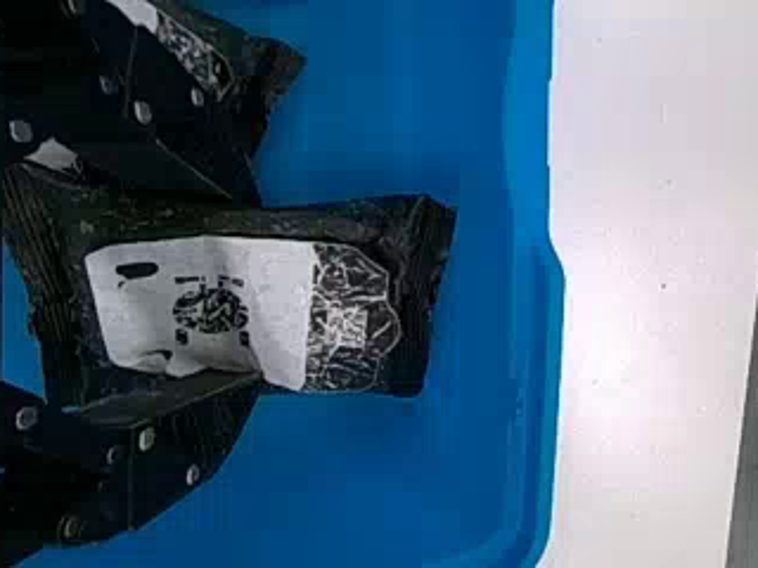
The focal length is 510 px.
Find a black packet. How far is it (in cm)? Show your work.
Pixel: (373, 242)
Opposite edges: (27, 283), (429, 317)
Apparent size = √((429 − 27)² + (317 − 283)²) = 403 px
Actual size ≈ 12.4 cm
Distance from the camera = focal length × actual size ÷ apparent size = 510 × 12.4 ÷ 403 = 15.7 cm
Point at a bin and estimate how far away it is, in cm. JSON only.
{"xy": [365, 479], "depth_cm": 21.0}
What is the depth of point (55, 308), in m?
0.156
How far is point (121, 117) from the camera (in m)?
0.110
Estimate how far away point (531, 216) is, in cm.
15.9
